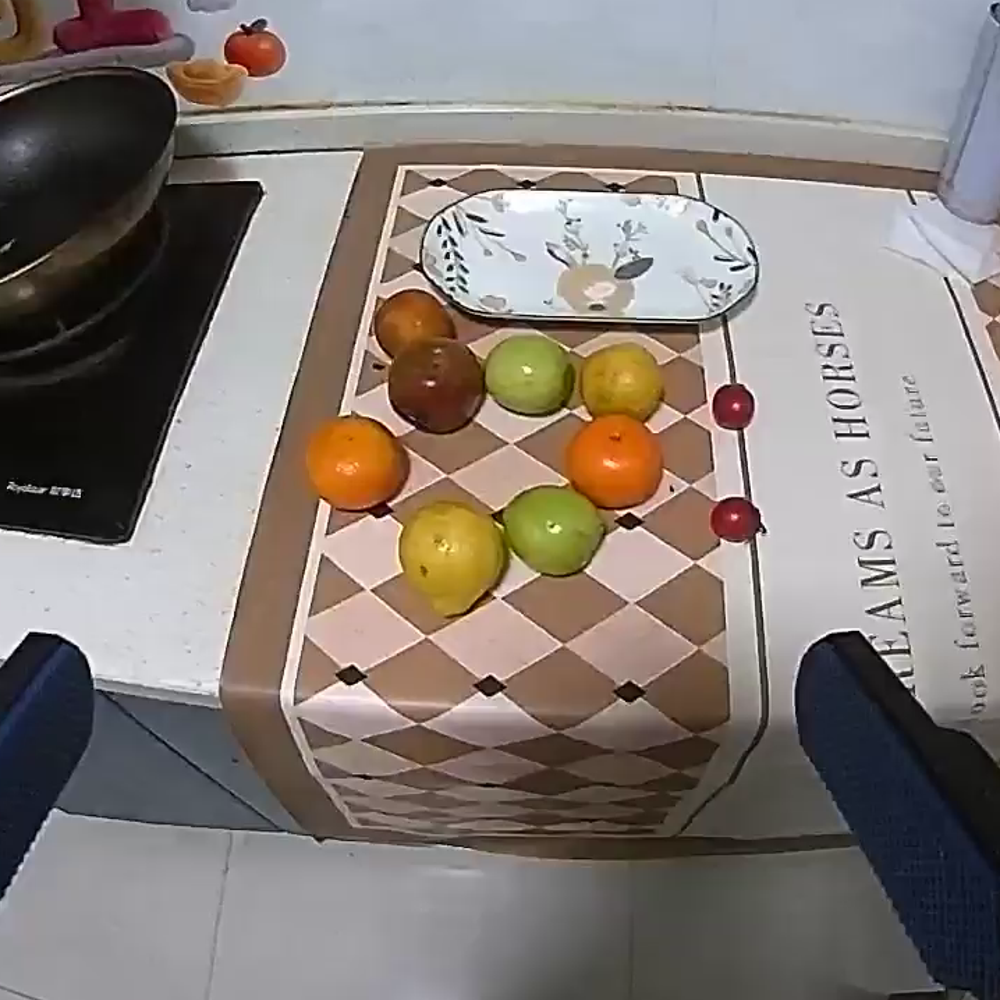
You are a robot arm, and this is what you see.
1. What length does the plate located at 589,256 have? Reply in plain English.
Around 283 millimeters long.
